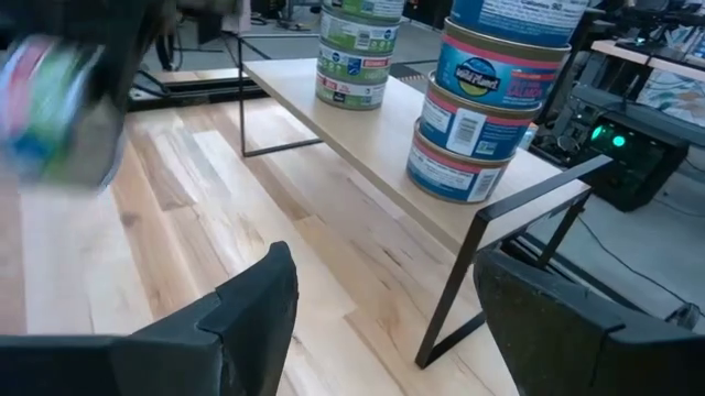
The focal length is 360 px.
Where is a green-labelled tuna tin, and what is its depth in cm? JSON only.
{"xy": [354, 33], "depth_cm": 35.9}
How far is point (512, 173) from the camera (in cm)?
35.4
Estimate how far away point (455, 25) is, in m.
0.23
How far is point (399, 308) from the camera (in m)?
0.38
